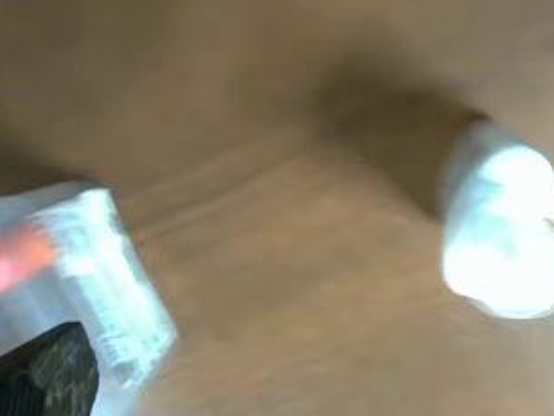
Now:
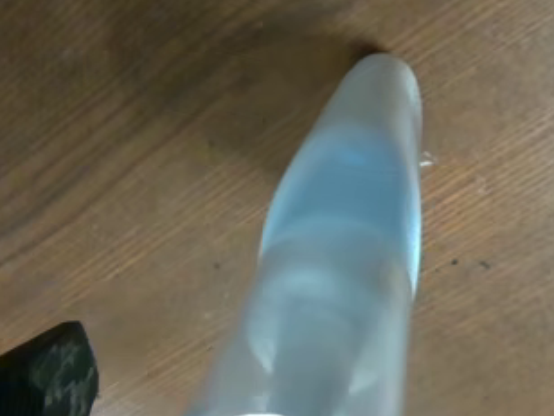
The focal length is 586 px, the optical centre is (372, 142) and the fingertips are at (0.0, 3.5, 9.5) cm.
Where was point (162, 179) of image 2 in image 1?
[322, 182]
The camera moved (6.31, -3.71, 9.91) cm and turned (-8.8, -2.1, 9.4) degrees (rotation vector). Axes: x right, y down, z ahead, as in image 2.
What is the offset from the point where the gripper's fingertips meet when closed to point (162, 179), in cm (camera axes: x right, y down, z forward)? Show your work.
Same point in image 1: (322, 182)
Lens distortion: small
With the camera's turn undone = (322, 182) rotated by (8.8, 2.1, -9.4) degrees = (343, 98)
Disparity in x = 343 - 162 = 181 px
Pixels from centre = 343 - 372 = -29 px
Depth = (focal length * move right - pixels from centre * move ahead) / disparity = (586 * 6.31 - (-29) * 9.91) / 181 = (3697.66 - (-287.39)) / 181 = 3985.05 / 181 = 22.0 cm
Right of the camera = (x - centre x) * depth / focal length = (162 - 372) * 22.0 / 586 = -7.9 cm
Down from the camera = (y - centre y) * depth / focal length = (179 - 142) * 22.0 / 586 = 1.4 cm
Offset = (right, down, depth) - fingertips = (-7.9, 1.4, 22.0) - (0.0, 3.5, 9.5) = (-7.9, -2.1, 12.5) cm
Between the fingers? no
